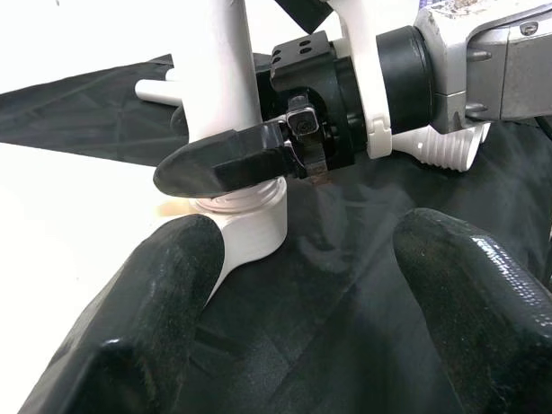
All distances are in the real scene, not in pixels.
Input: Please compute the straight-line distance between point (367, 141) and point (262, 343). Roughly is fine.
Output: 10 cm
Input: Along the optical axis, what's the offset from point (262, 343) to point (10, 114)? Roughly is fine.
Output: 24 cm
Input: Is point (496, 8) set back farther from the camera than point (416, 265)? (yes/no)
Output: yes
